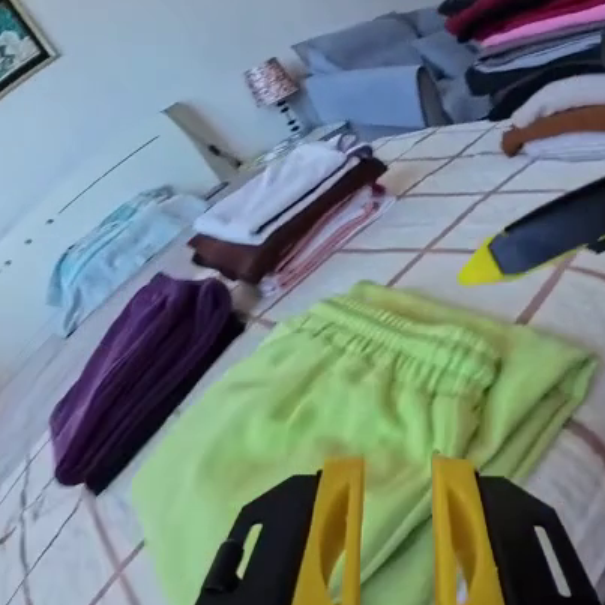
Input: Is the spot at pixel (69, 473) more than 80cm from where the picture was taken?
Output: nope
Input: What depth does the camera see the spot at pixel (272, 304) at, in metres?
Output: 0.749m
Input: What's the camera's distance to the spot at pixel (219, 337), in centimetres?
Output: 71.1cm
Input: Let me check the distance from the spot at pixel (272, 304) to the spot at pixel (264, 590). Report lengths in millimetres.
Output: 684mm
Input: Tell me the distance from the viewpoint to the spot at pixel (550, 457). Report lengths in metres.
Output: 0.281m
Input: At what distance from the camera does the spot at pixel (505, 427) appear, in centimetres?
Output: 29.4cm
